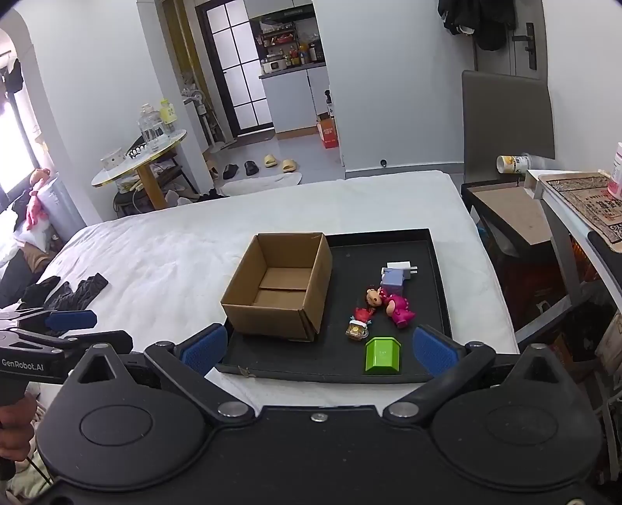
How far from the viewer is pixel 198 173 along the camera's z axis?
2004 mm

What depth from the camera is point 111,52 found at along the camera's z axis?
4.022 ft

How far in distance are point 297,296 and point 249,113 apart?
329.5 cm

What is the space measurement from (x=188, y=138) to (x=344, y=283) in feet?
6.220

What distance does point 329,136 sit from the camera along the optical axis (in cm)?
236.2

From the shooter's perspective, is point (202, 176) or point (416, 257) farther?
point (202, 176)

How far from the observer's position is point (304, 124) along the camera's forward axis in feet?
9.091

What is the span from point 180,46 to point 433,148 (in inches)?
120.69

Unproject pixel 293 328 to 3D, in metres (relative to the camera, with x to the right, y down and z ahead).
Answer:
(-0.042, 0.115, 0.457)

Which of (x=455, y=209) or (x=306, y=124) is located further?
(x=306, y=124)

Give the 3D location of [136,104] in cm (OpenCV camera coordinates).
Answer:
(-131.1, -110.0, 155.0)

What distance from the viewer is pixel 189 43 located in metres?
2.475

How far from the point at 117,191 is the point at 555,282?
238.1cm

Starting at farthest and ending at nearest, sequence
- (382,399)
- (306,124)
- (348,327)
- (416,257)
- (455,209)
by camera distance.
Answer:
(306,124)
(455,209)
(416,257)
(348,327)
(382,399)

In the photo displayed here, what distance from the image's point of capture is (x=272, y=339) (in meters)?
0.510

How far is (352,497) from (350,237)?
62.9cm

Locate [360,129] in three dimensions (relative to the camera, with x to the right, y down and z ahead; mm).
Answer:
(263, -816, 1697)

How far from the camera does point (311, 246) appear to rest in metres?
0.584

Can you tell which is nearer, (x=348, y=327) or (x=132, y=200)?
(x=348, y=327)

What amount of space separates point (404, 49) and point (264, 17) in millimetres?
1823

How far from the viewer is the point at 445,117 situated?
5.018ft

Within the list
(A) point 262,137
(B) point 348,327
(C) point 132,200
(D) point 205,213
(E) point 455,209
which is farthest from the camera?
(A) point 262,137
